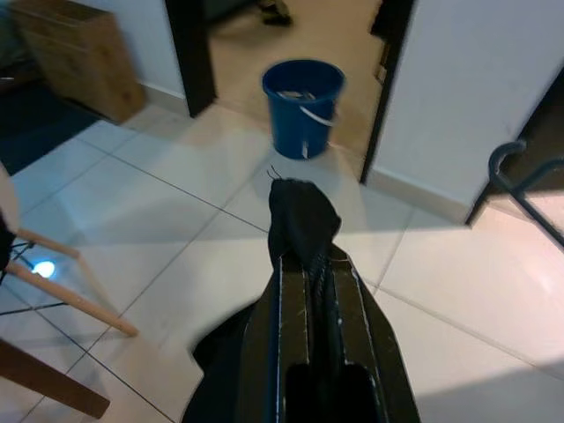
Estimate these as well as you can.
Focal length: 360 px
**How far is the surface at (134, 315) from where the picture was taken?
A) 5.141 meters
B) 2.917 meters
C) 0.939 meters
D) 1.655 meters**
C

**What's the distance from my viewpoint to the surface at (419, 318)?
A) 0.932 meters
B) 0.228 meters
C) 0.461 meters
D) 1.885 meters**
A

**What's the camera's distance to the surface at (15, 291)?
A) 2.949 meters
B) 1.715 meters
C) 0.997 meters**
C

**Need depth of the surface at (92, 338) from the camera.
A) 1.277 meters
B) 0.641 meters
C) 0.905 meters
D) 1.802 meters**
C

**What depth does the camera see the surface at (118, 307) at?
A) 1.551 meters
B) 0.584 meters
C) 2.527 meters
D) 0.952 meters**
D

